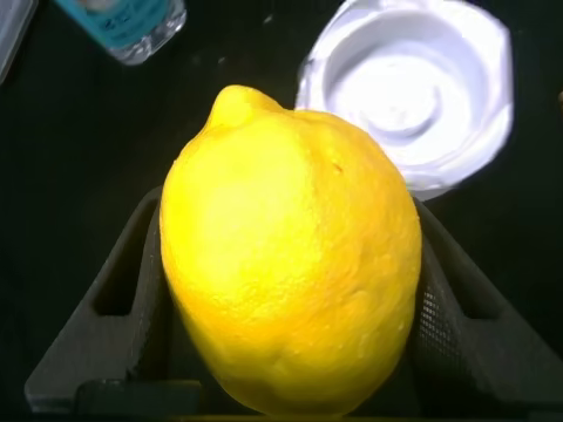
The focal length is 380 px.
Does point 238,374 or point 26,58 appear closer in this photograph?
point 238,374

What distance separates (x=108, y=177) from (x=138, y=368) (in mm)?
181

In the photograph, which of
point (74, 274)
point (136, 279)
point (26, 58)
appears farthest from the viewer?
point (26, 58)

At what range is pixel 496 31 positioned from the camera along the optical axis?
181mm

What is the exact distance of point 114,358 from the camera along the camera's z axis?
0.07 m

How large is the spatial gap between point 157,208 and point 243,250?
0.153ft

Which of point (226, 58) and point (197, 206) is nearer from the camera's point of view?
point (197, 206)

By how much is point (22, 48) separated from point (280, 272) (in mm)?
276

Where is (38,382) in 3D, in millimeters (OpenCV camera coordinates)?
(-48, 34, 70)

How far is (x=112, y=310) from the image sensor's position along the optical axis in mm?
89

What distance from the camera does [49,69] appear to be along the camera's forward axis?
244 millimetres

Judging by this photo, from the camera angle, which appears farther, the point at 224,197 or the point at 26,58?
the point at 26,58

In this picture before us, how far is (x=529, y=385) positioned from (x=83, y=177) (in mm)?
238

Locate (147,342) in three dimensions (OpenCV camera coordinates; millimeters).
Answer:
(-29, 29, 81)

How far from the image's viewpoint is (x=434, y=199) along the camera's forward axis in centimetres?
20.8

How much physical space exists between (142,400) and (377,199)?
63 mm

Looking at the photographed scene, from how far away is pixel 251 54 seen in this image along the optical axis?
23.0 centimetres

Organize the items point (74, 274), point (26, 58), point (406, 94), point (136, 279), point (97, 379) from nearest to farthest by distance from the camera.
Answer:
point (97, 379) < point (136, 279) < point (406, 94) < point (74, 274) < point (26, 58)

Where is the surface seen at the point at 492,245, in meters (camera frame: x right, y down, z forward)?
(0.107, 0.018, 0.202)

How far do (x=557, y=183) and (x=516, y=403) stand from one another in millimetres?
167

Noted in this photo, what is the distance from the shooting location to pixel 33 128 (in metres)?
0.24

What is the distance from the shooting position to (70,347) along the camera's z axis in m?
0.08

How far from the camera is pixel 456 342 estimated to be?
0.09m
